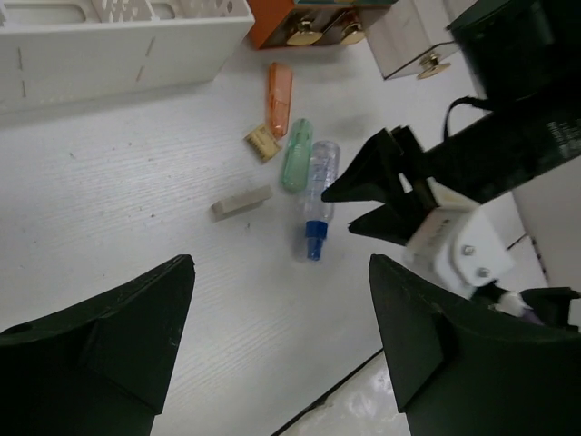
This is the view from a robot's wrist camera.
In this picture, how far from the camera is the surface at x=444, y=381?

7.6 cm

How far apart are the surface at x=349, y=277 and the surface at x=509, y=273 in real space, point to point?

36.3 cm

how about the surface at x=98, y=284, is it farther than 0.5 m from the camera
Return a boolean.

false

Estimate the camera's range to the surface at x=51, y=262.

24.8 cm

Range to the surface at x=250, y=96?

37.2 cm

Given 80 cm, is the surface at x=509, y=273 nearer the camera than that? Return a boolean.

true

